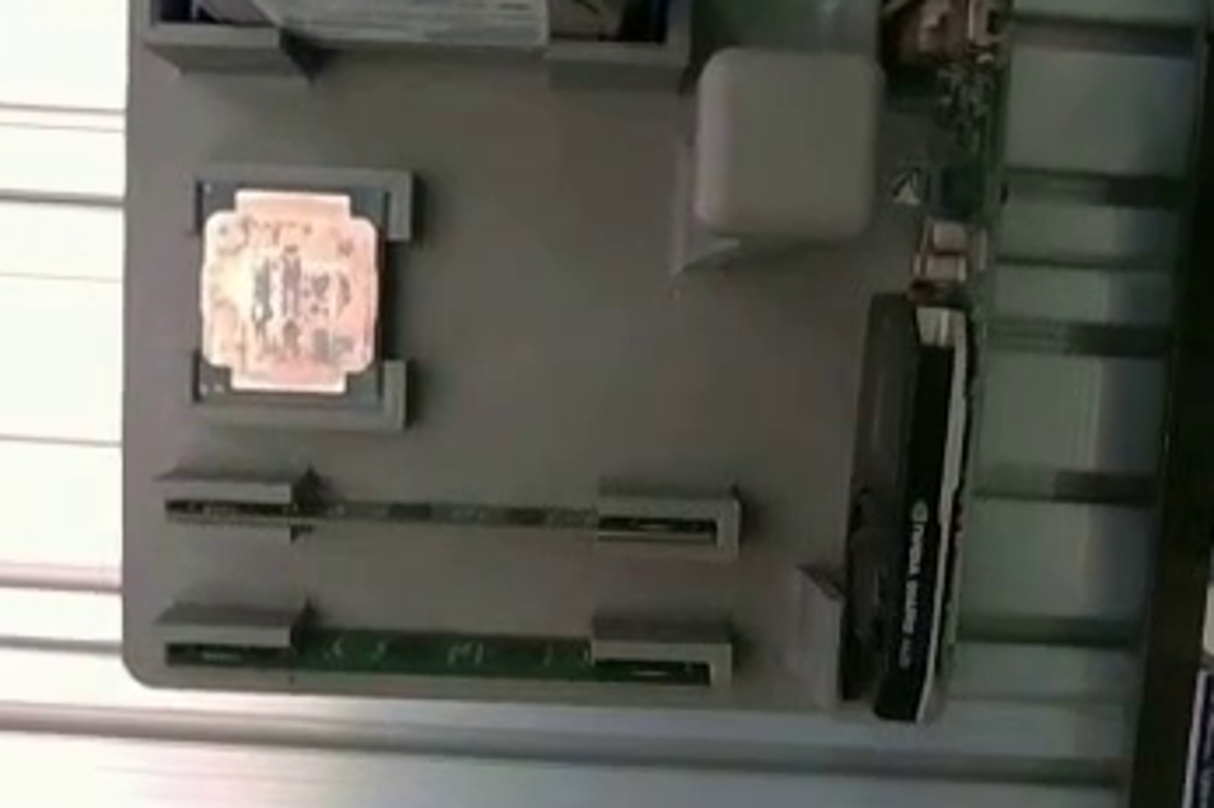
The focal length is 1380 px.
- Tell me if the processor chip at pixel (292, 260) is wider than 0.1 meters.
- no
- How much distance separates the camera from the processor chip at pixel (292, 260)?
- 33.9 centimeters
